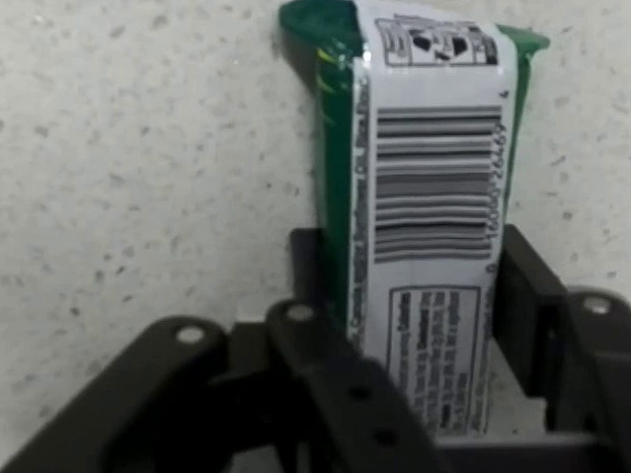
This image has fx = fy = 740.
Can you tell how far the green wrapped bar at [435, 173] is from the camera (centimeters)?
14.6 centimeters
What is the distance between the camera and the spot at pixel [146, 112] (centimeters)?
15.5 centimeters
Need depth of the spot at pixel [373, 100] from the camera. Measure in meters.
0.138 meters
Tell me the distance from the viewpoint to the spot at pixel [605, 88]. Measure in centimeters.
17.7 centimeters
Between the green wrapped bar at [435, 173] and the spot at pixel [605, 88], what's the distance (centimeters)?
5.9 centimeters
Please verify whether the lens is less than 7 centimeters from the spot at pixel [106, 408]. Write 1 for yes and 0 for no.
0
